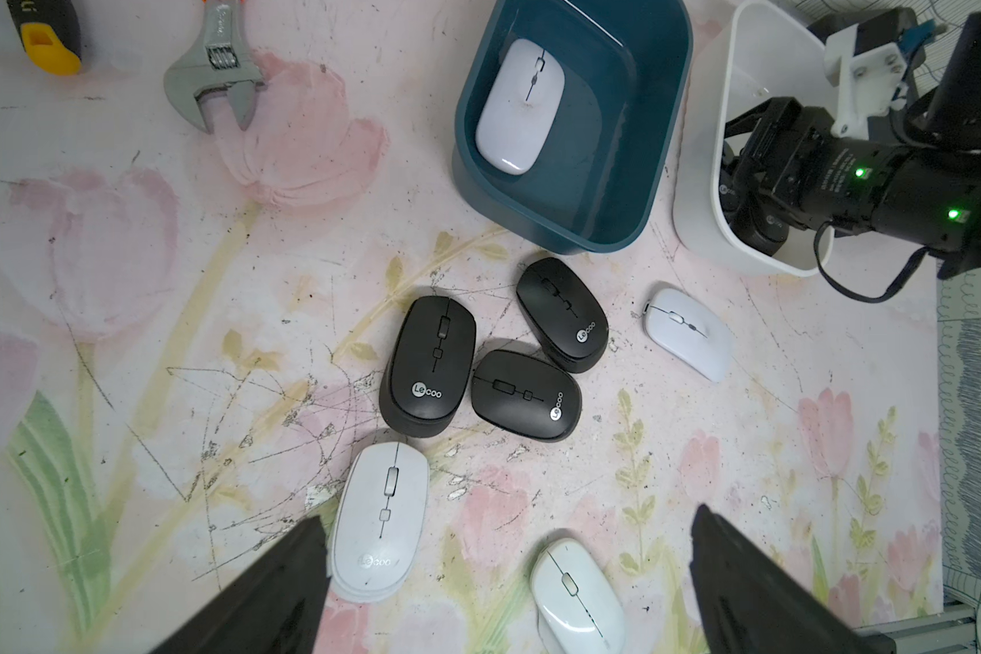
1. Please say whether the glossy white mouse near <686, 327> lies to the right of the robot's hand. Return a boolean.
true
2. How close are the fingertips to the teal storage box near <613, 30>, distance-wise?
0.432 m, roughly.
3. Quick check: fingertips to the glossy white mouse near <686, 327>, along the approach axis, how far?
Close to 0.262 m.
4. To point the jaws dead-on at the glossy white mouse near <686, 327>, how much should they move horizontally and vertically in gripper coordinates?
It's 0.166 m right and 0.084 m down.
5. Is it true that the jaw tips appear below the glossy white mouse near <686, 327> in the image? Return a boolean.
True.
